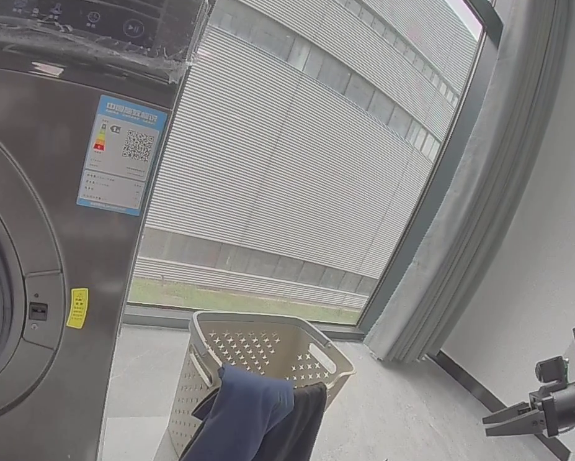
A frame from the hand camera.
1. Determine the additional camera distance of the surface at <490, 286> over the surface at <334, 255>.
28.1 centimetres
2. Depth to the surface at <41, 306>, please.
29.0 centimetres
3. Identify whichever of the surface at <17, 300> and the surface at <231, 458> lies farther from the camera.
The surface at <231, 458>
